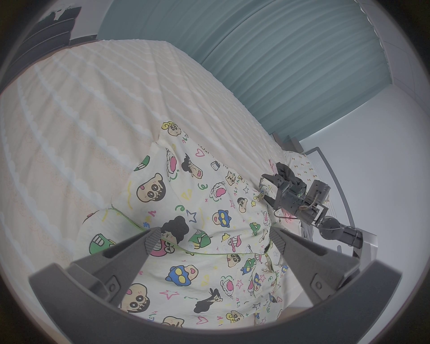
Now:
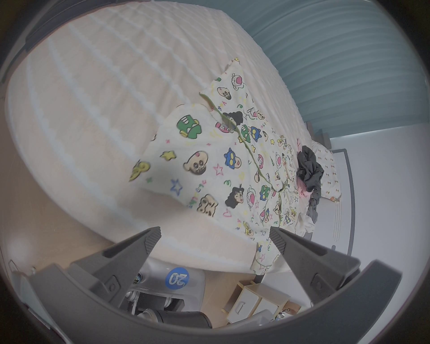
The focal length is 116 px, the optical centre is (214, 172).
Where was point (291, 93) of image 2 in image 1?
[251, 111]
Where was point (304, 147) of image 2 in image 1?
[278, 165]
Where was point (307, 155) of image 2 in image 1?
[284, 173]
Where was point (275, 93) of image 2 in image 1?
[233, 120]
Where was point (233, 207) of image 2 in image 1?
[206, 309]
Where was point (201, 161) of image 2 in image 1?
[139, 297]
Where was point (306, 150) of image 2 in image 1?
[282, 167]
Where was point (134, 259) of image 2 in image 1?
on the gripper
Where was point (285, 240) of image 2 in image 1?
on the gripper
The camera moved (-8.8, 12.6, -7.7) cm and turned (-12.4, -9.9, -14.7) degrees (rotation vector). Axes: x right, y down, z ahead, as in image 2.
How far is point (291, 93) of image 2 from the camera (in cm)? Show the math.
Same point in image 1: (251, 111)
Lens distortion: too large to triangulate
Depth by eye ≈ 111.0 cm
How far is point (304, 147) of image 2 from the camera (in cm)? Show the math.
Same point in image 1: (278, 165)
Lens distortion: too large to triangulate
Depth by eye ≈ 75.5 cm
